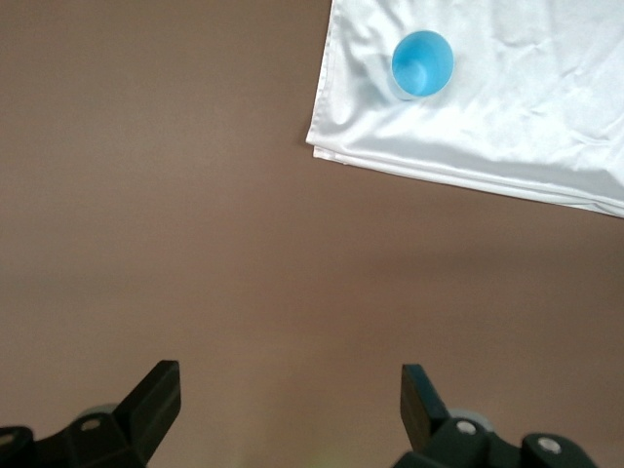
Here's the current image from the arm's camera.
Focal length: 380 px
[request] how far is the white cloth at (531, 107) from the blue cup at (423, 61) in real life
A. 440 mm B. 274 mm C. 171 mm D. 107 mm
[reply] C. 171 mm
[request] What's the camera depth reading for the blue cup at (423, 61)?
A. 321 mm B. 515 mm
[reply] B. 515 mm
